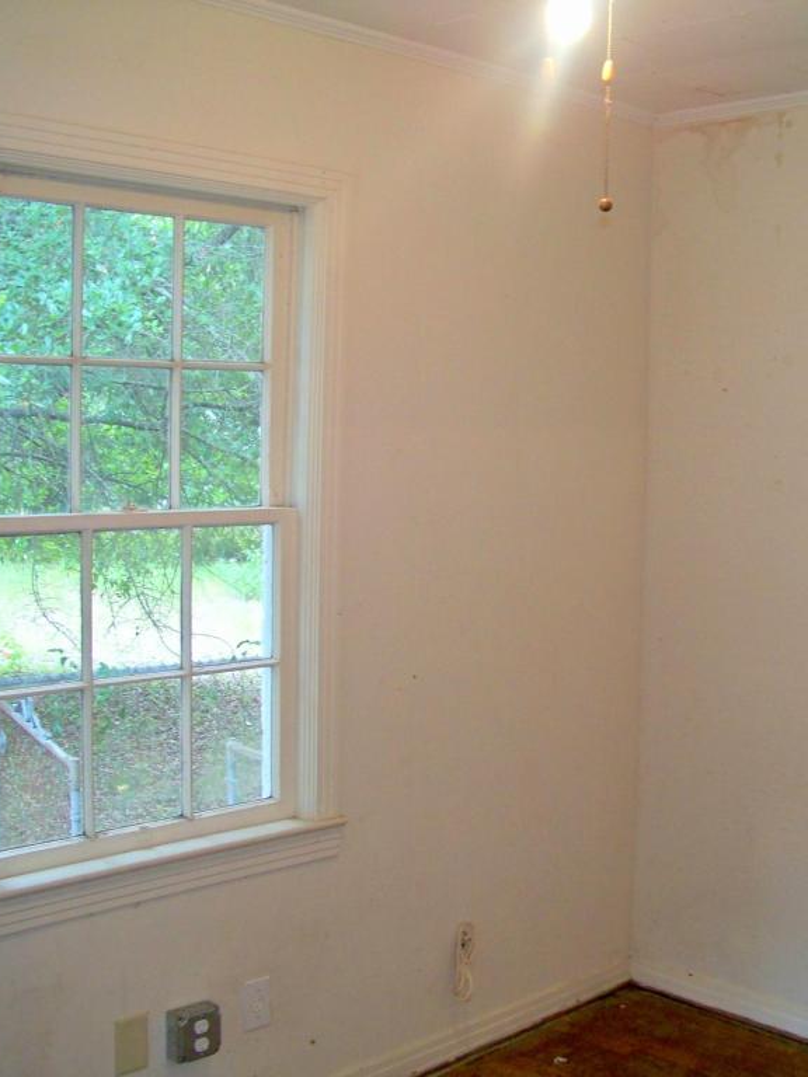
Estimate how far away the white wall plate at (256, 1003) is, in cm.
299.3
